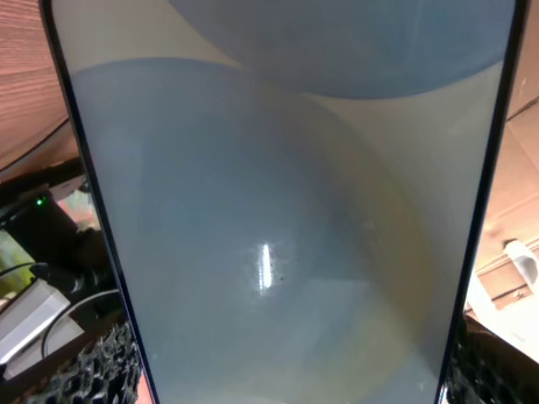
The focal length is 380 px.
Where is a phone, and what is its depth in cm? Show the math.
Location: (288, 107)
Edge pixels: (93, 194), (487, 194)
Size in pixels = 487 − 93 = 394 px
Physical size ≈ 7.6 cm
Distance from the camera = focal length × physical size / size in pixels = 380 × 7.6 / 394 = 7.3 cm
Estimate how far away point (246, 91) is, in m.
0.067
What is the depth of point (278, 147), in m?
0.070
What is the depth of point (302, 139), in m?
0.070
